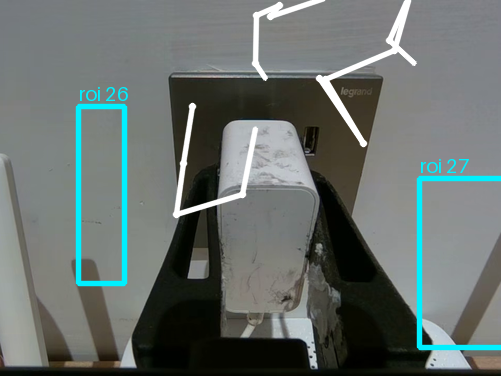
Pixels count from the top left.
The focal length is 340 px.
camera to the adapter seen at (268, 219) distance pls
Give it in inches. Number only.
3.9

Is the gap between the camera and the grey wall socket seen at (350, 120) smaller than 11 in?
yes

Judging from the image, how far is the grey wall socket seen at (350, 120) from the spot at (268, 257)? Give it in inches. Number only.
3.1

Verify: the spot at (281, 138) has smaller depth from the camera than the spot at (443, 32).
yes

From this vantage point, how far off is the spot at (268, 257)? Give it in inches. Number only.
4.2

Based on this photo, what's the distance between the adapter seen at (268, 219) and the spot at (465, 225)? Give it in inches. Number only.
5.7

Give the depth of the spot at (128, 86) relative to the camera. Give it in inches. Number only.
5.8

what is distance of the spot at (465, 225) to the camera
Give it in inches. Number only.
7.5

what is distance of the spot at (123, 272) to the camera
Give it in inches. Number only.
7.6

